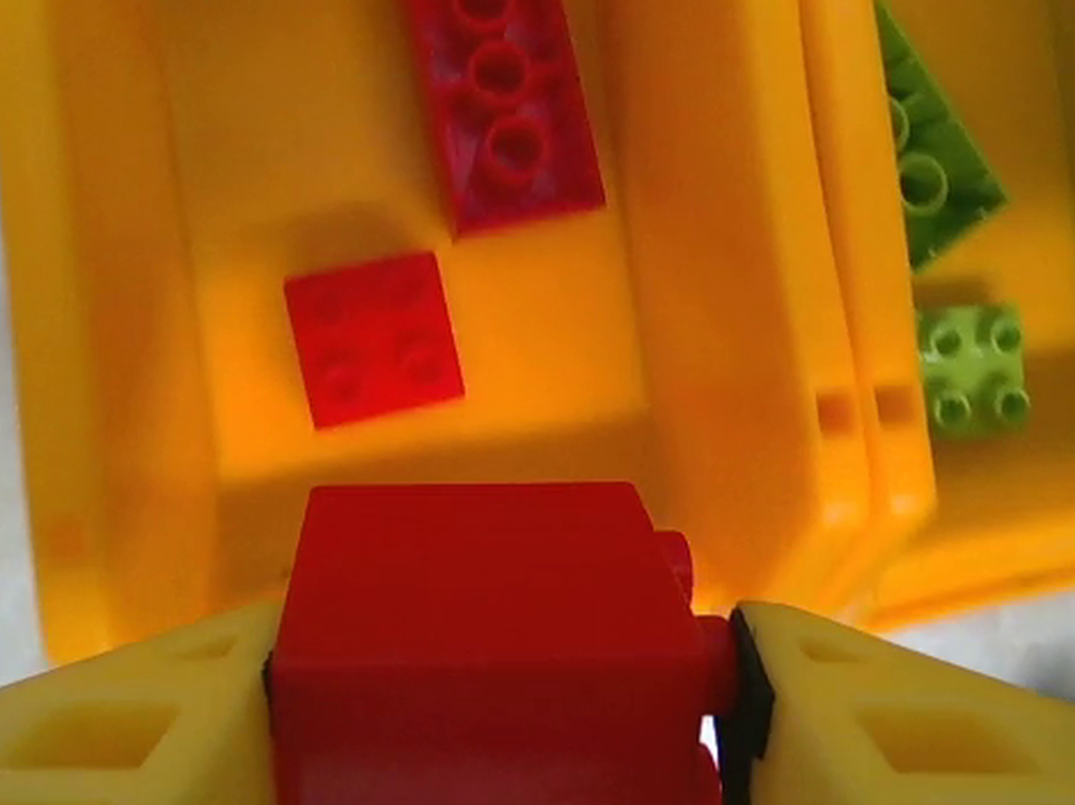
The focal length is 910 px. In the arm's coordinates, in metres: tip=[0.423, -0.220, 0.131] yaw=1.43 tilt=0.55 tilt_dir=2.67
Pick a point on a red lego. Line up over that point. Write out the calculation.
Red lego: pixel (475, 668)
Going straight down, the gripper lands at: (517, 648)
Gap right in the picture: about -0.007 m
Gap up in the picture: about 0.003 m
Picture right, in the arm's axes = (cos(yaw), sin(yaw)) = (cos(1.43), sin(1.43)) = (0.140, 0.990)
Picture up, in the arm's axes = (-sin(yaw), cos(yaw)) = (-0.990, 0.140)
Move = gap right * picture right + gap up * picture up = -0.007 * (0.140, 0.990) + 0.003 * (-0.990, 0.140) = (-0.004, -0.007) m
Goal = tip + move = (0.423, -0.220) + (-0.004, -0.007) = (0.419, -0.227) m
Length of the move = sqrt((-0.004)^2 + (-0.007)^2) = 0.008 m
Lined up before moving (within 0.02 m)? 0.008 < 0.02, so yes
